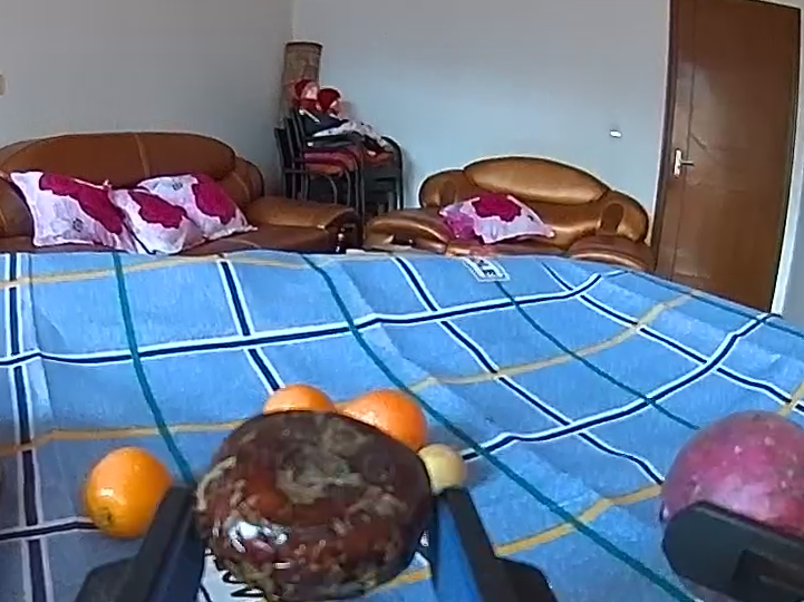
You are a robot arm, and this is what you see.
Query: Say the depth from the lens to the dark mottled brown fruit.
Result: 4 in.
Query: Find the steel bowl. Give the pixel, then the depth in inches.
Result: No steel bowl in view.
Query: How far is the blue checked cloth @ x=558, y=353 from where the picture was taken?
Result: 20 in.
